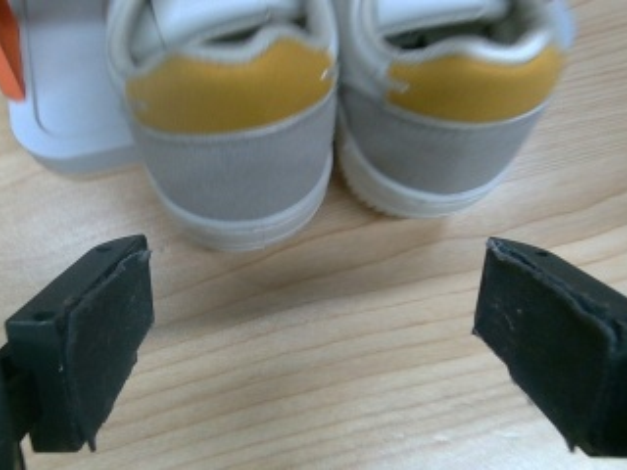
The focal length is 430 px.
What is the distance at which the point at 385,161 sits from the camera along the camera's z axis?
13.2cm

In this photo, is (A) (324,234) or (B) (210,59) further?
(A) (324,234)

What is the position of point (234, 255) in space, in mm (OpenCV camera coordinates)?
(-30, 8, 159)

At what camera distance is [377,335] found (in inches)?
6.14

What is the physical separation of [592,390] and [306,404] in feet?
0.310

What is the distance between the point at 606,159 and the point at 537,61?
114 mm

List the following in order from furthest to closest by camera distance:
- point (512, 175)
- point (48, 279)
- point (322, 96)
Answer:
point (512, 175), point (48, 279), point (322, 96)

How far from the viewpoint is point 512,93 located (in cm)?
10.5

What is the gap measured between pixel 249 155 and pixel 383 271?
0.082m

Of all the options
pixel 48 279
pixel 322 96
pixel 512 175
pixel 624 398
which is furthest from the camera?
pixel 512 175

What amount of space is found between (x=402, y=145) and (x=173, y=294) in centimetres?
9.4

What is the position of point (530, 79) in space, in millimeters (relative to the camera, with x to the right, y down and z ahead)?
(51, -37, 105)

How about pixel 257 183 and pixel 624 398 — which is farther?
pixel 257 183

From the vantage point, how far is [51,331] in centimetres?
6.0

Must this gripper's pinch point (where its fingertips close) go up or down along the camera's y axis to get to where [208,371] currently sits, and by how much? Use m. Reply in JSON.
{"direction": "down", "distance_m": 0.040}

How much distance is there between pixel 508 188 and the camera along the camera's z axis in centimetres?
18.2

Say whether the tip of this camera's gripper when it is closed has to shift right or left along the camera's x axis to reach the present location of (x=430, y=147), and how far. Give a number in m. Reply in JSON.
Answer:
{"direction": "right", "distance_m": 0.032}

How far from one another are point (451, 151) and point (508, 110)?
17 mm

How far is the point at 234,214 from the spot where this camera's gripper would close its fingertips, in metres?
0.027

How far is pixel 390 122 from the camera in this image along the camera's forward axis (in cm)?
11.6

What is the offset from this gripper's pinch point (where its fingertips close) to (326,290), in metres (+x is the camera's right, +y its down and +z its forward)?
(0.005, 0.013, 0.045)

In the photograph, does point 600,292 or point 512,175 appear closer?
point 600,292

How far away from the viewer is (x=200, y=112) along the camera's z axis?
90mm

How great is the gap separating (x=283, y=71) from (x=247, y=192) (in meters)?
0.035

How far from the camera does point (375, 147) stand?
0.129m

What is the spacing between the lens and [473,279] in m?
0.168

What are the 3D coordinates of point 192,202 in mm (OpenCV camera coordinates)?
(-34, -9, 117)
